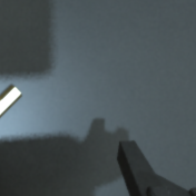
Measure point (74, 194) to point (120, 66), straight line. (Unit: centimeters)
I'd say 7.2 cm.
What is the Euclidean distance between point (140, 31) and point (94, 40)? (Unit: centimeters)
About 3.0 cm, straight-line.
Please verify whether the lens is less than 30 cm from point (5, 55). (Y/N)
Y
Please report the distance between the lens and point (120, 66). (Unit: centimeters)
Roughly 14.9 cm.
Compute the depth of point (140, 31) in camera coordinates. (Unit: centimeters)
15.4 cm from the camera.
